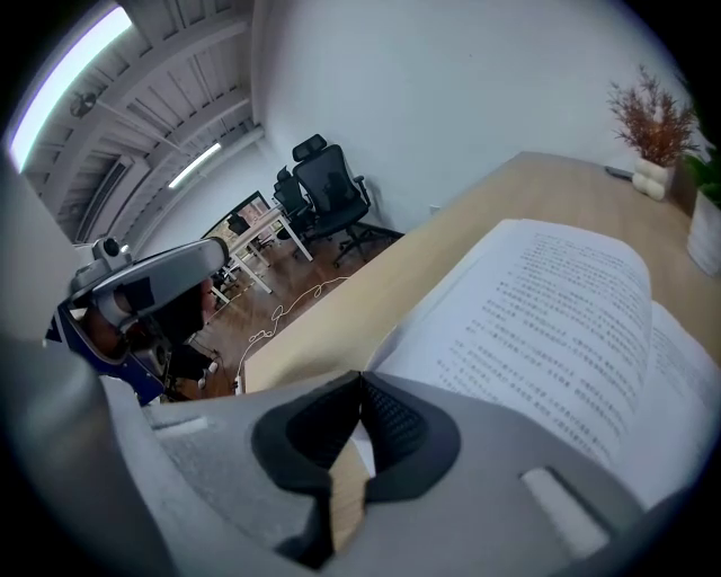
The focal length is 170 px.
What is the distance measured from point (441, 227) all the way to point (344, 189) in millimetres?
1558

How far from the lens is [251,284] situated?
254.2cm

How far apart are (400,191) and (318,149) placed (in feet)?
2.99

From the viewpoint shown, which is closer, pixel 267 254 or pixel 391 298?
pixel 391 298

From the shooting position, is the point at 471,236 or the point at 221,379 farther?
the point at 221,379

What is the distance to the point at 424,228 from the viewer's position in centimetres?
26.4

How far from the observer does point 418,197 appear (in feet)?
3.46

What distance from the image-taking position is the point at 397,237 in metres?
1.62

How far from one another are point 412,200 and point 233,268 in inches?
159.48

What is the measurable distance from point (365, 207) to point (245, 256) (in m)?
3.36

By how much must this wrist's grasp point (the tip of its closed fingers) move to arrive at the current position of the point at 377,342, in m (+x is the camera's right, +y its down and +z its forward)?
(0.022, 0.000, 0.057)

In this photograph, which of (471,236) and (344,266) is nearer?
(471,236)

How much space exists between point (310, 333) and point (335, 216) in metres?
1.49

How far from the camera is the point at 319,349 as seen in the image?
7.34 inches

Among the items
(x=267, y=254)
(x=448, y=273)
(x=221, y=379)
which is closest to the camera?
(x=448, y=273)

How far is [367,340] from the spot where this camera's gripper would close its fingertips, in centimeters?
6.4

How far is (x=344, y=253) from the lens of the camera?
5.926 ft

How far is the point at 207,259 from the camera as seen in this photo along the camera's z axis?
93 millimetres

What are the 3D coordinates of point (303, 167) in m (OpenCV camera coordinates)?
(-0.565, -1.150, 1.365)

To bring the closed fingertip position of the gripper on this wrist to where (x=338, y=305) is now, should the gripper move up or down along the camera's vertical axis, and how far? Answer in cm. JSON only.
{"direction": "up", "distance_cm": 2.9}

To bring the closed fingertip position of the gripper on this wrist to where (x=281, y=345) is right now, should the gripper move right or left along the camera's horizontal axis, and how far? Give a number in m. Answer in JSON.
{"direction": "left", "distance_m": 0.108}

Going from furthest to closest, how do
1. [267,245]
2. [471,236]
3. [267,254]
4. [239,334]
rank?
[267,245] → [267,254] → [239,334] → [471,236]

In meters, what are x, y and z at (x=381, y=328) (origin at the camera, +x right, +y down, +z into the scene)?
(0.019, 0.042, 0.173)

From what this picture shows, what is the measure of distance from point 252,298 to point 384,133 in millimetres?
2472

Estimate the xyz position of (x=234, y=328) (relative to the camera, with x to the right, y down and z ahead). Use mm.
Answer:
(-1718, 539, 1929)

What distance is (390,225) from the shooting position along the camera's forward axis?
1615 mm

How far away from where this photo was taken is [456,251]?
19.9cm
